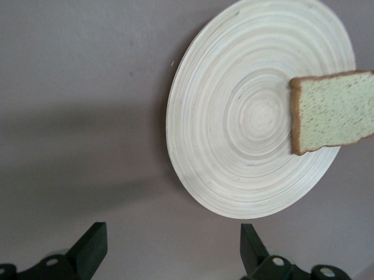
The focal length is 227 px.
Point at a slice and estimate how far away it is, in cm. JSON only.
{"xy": [333, 111], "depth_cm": 32.2}
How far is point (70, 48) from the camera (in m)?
0.225
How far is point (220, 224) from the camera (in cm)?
36.5
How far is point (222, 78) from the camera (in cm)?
27.3
